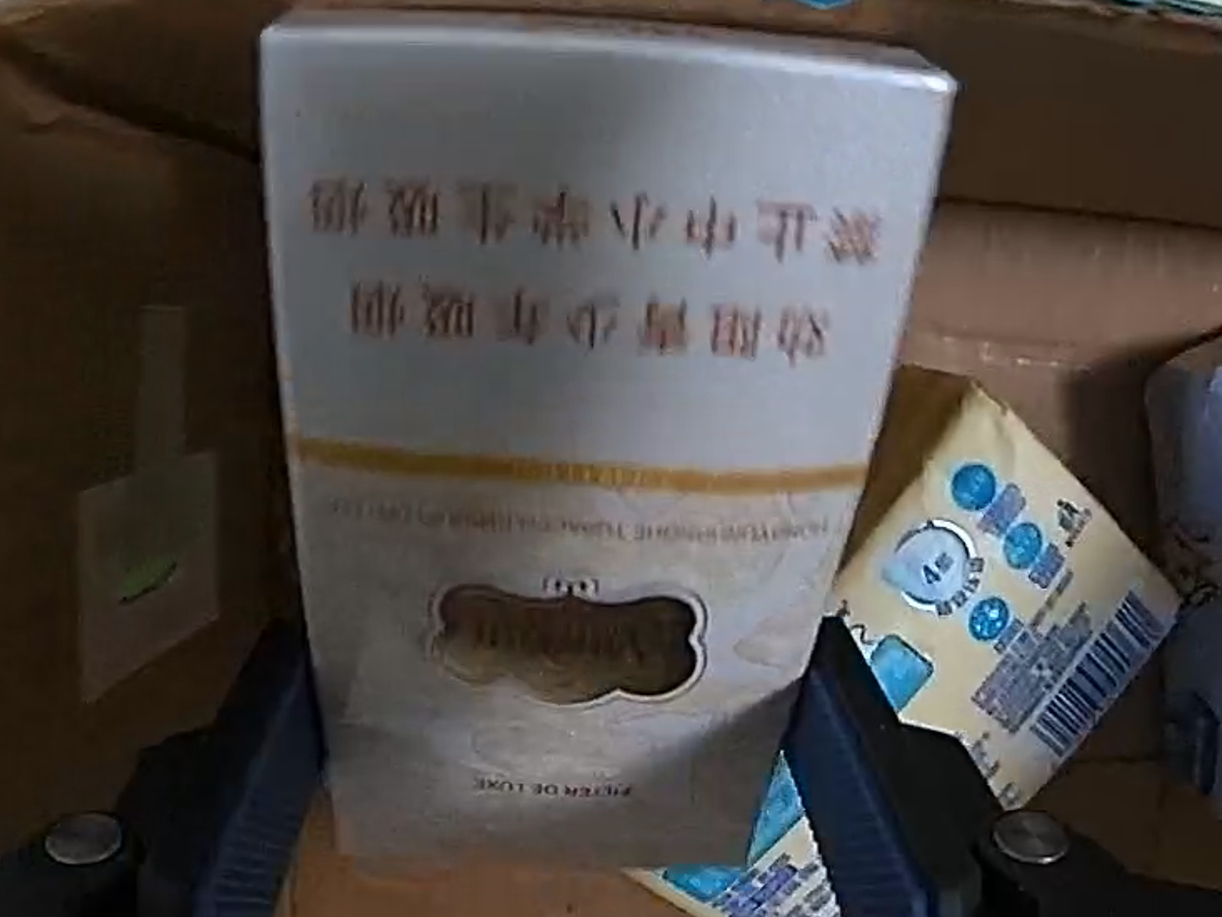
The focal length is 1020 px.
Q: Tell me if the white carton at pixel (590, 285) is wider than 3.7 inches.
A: no
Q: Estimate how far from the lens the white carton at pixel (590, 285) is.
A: The white carton at pixel (590, 285) sits about 8.1 centimeters away.
